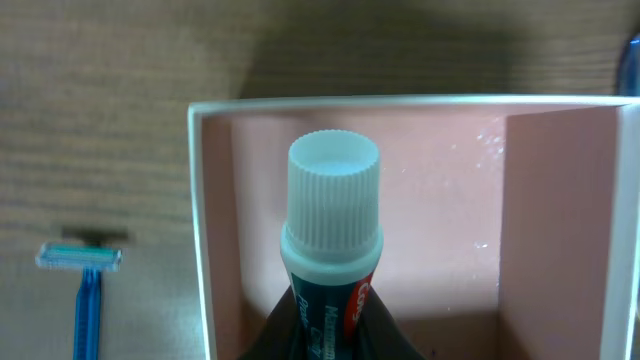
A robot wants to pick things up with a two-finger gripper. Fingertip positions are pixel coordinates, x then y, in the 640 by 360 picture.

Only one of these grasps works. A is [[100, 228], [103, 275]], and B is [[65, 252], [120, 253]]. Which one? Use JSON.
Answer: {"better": "A", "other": "too_narrow"}

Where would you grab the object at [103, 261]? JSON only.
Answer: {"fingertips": [[91, 275], [94, 225]]}

